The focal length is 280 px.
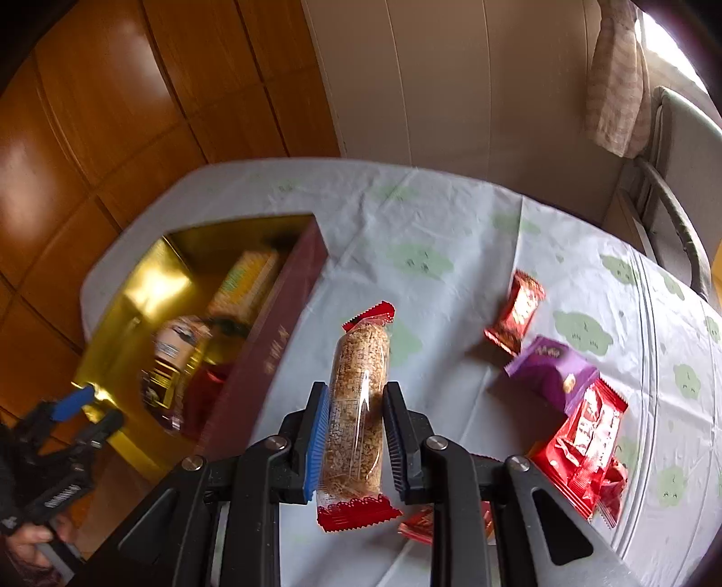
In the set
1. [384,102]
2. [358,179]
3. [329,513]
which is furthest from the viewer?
[384,102]

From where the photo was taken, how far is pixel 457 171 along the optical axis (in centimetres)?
112.8

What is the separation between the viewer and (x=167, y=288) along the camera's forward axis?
337 mm

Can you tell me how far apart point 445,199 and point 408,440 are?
31.7 centimetres

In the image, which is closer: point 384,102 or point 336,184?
point 336,184

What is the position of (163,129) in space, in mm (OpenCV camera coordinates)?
(-604, -587, 570)

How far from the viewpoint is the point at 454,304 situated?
0.753 ft

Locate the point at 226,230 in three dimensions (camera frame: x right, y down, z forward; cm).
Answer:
(-15.9, -10.5, 30.8)

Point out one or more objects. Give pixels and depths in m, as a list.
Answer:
- tin (266, 357): 0.199 m
- bar (359, 407): 0.114 m

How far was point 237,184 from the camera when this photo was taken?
19.26 inches

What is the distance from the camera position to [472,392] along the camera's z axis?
183mm

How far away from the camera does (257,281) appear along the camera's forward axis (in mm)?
265

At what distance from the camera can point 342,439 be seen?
109 mm

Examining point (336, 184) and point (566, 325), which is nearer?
point (566, 325)

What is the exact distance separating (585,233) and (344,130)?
4.487 feet

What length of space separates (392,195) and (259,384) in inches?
11.09

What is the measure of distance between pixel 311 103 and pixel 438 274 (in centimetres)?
129.1

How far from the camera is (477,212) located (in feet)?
0.972
